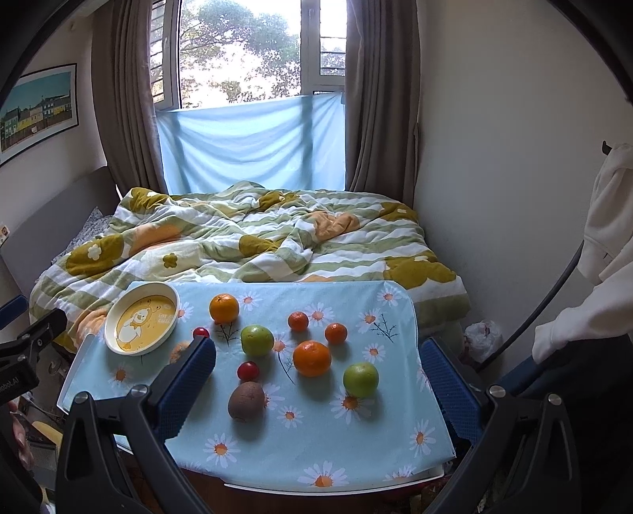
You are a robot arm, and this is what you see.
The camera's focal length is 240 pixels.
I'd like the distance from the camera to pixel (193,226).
The depth of pixel (193,226) is 1018 mm.

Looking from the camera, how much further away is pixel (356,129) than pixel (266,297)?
Behind pixel (266,297), at a greater camera distance, sits pixel (356,129), by 769 mm.

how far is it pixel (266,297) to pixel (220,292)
In the real scene, pixel (266,297) and pixel (220,292) are separated by 107 mm, point to point.

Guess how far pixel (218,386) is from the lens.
The depth of pixel (218,386) is 335 mm.

